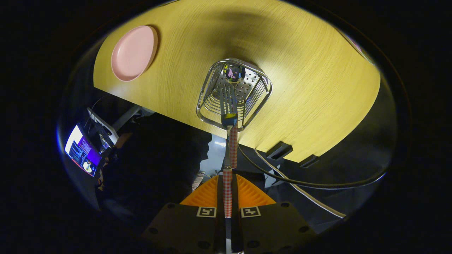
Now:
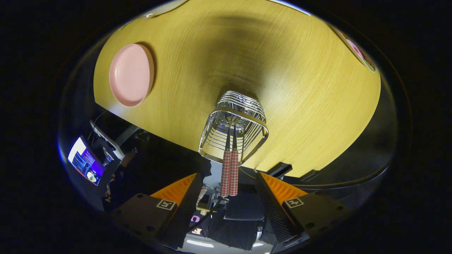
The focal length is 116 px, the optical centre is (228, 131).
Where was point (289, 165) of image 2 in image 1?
[290, 146]
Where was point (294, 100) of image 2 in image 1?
[295, 72]
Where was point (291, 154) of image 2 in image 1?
[292, 133]
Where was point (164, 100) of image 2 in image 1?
[164, 72]
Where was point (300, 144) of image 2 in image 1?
[301, 122]
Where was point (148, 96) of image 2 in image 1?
[148, 69]
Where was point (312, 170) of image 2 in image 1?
[312, 155]
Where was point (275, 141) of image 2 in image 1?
[277, 115]
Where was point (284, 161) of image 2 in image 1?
[285, 141]
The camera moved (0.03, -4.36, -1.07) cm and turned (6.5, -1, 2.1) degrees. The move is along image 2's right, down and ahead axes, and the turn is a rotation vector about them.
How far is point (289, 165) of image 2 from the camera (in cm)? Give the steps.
Match in image 1: (290, 146)
Lens distortion: too large to triangulate
Depth ≈ 31.5 cm
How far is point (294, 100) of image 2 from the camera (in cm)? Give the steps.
Match in image 1: (295, 72)
Lens distortion: too large to triangulate
Depth ≈ 18.3 cm
